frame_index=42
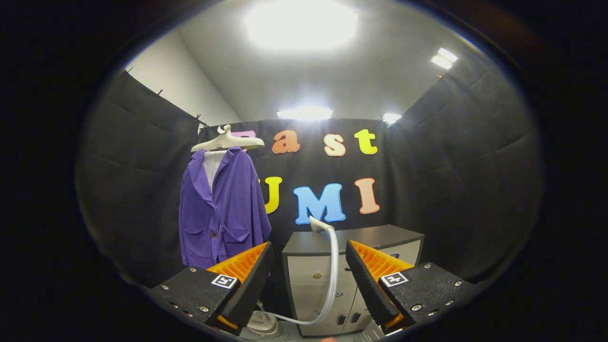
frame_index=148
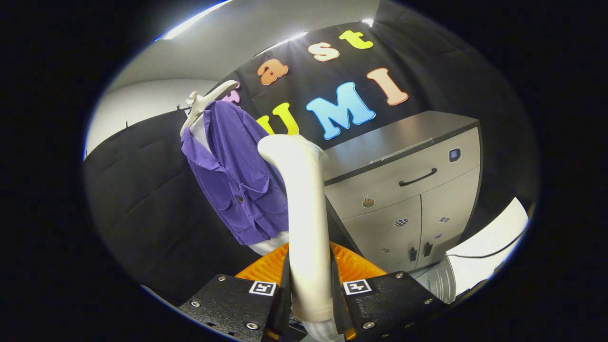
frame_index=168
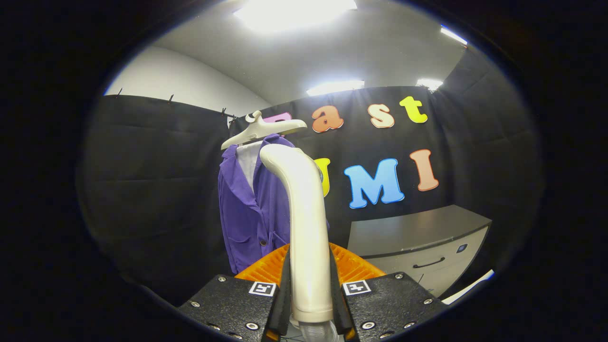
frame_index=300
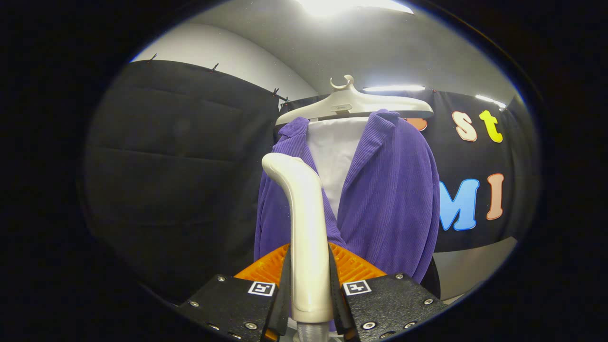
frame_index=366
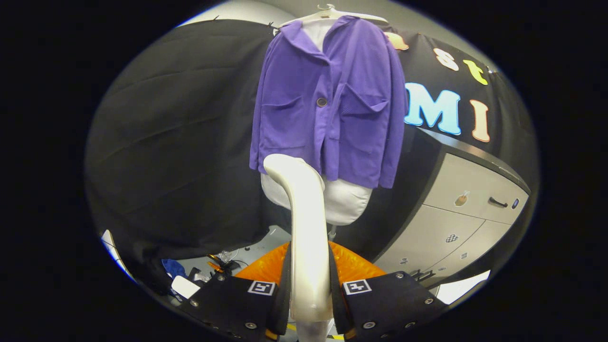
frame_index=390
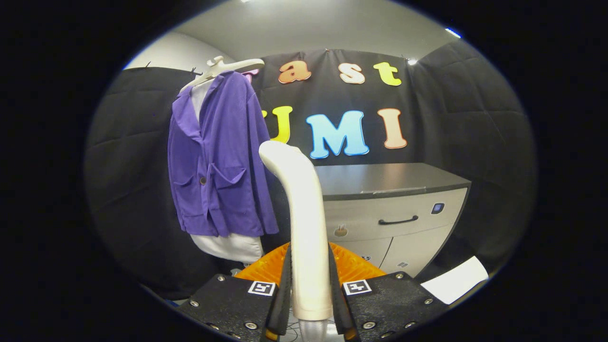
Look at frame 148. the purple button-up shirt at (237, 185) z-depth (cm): 45.3
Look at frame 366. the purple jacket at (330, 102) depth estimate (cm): 27.2
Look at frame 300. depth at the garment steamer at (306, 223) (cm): 11.9
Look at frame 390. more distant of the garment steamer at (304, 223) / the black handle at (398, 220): black handle
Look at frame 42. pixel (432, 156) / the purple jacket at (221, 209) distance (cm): 109.0
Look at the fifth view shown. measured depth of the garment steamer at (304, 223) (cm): 11.8
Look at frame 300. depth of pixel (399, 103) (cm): 24.8
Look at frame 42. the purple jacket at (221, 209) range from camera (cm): 47.4
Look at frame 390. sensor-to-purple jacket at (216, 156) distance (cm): 35.5
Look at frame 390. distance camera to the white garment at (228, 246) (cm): 39.8
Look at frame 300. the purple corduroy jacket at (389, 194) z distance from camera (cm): 20.1
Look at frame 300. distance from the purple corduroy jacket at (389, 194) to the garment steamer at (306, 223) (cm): 14.3
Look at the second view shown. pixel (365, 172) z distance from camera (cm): 35.6
